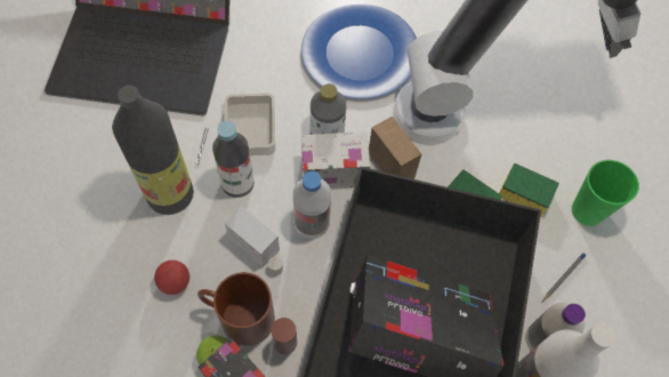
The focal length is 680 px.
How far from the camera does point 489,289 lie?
3.821 feet

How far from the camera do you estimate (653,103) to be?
135.4 cm

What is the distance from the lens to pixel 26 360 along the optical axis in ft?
3.558

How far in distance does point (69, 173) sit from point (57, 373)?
0.373m

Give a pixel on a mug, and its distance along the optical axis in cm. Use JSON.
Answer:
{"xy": [242, 307], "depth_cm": 113.4}

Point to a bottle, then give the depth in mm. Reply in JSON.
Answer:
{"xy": [561, 365], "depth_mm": 903}

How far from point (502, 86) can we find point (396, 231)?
1.263ft

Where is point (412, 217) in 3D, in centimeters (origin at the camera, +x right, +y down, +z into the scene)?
(14.0, 5.3, 122.3)

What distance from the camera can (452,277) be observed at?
1.173 m

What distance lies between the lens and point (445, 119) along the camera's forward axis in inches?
50.48

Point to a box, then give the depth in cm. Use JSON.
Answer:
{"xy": [394, 149], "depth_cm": 118.8}

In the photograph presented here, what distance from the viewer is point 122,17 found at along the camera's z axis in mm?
1402

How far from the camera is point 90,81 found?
4.353 feet

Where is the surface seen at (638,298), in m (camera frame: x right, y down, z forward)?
(0.515, 0.188, 1.169)

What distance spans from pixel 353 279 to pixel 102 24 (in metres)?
0.744

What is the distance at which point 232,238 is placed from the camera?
3.864ft
